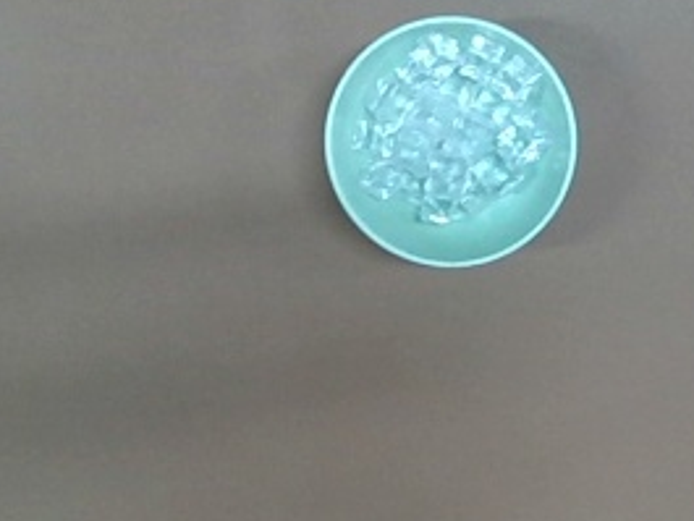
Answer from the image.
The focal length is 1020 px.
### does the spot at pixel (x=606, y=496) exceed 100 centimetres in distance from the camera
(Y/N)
N

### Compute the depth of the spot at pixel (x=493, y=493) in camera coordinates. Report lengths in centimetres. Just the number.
63.6

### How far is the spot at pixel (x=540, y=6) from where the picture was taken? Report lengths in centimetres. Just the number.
56.5

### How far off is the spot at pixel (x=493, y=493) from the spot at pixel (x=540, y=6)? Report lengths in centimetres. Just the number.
30.1

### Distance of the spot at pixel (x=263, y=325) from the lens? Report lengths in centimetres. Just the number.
63.1

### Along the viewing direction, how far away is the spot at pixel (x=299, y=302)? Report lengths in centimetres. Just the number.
62.4

